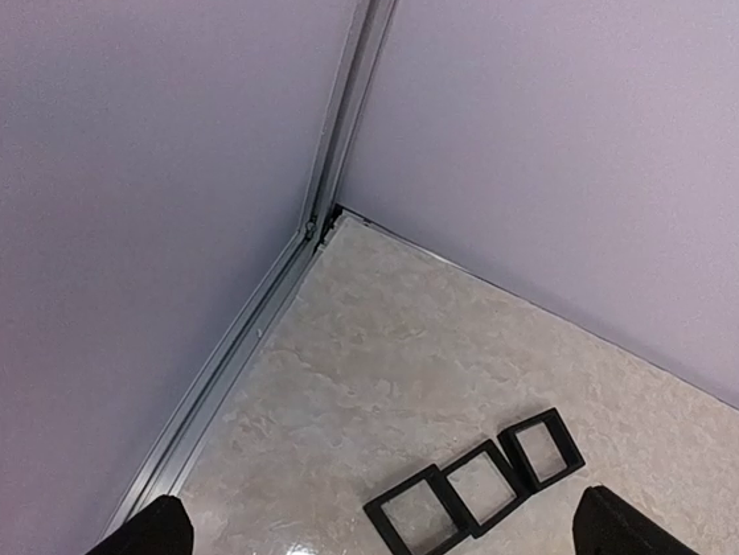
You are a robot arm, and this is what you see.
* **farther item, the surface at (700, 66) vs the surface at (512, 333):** surface at (512, 333)
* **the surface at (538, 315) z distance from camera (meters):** 0.538
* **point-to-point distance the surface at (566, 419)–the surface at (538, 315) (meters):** 0.139
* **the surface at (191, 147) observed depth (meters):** 0.234
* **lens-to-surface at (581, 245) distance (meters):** 0.490
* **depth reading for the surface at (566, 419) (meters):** 0.448
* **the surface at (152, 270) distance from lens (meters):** 0.253
